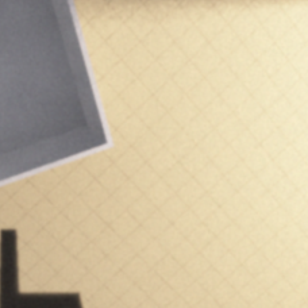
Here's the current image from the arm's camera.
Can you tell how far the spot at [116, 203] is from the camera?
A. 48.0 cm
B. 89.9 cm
A
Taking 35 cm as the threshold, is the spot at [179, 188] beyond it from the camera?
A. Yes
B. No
A
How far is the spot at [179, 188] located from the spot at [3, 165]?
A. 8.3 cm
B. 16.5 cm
B
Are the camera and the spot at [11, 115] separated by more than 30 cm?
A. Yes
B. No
A
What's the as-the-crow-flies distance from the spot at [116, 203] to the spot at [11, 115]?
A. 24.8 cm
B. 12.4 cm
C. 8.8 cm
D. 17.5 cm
B
